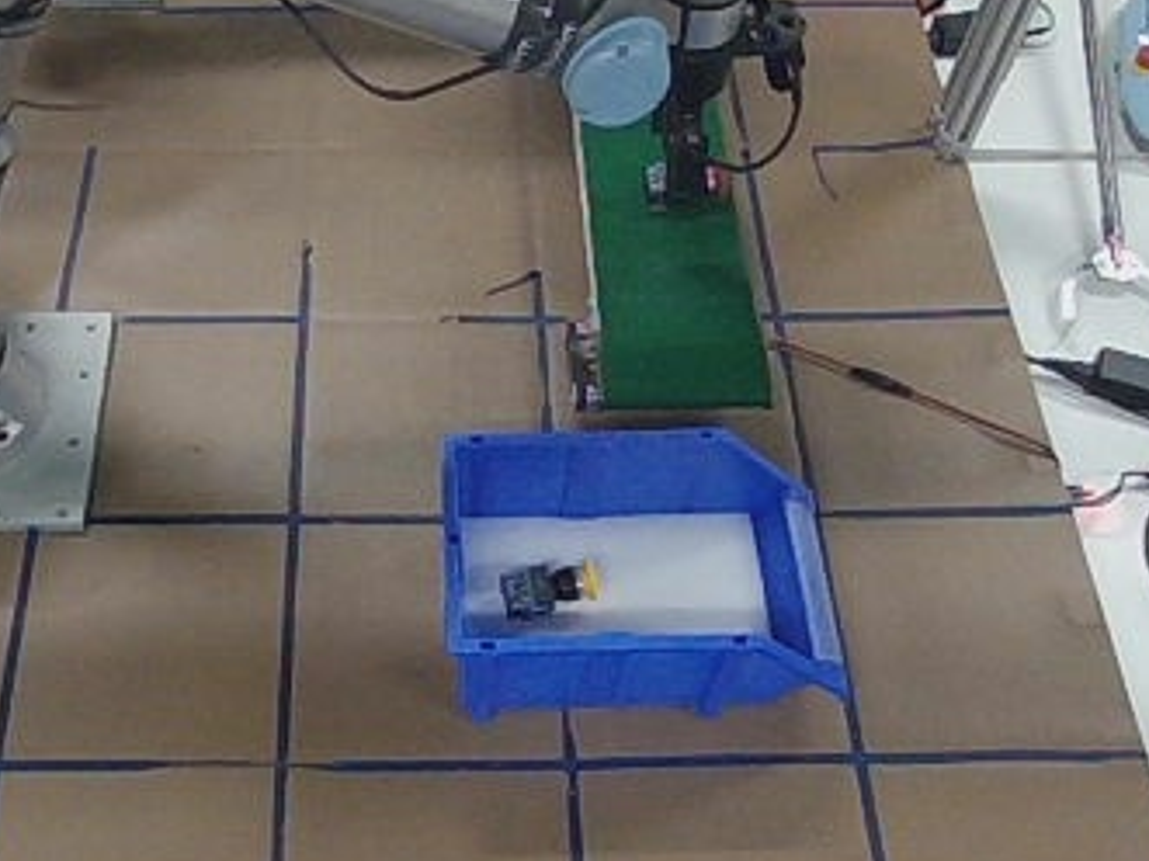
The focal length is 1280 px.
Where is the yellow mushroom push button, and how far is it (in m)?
(529, 591), 1.081 m
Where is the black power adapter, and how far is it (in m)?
(1122, 376), 1.325 m
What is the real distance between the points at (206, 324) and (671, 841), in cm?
68.1
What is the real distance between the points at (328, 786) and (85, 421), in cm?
43.6
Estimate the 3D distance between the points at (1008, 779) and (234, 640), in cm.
65.5
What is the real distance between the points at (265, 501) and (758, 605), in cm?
45.2
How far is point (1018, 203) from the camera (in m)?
1.472
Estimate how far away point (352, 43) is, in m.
1.499
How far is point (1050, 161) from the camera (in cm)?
150.4
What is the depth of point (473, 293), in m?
1.310
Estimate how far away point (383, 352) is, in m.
1.274
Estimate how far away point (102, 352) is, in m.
1.266
